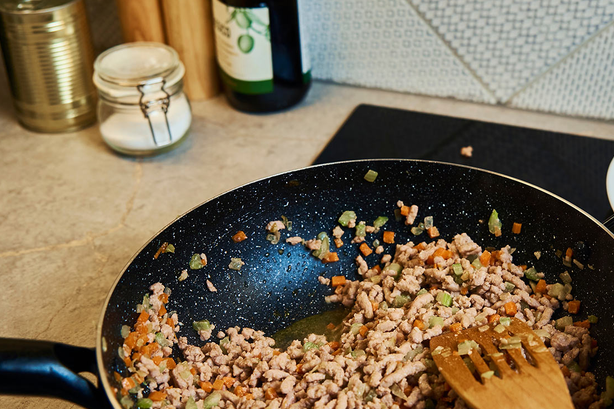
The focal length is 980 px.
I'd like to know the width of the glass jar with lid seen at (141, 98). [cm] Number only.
6.3

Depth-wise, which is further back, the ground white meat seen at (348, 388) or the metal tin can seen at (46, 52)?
metal tin can

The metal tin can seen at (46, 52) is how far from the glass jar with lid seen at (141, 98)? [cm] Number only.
8.4

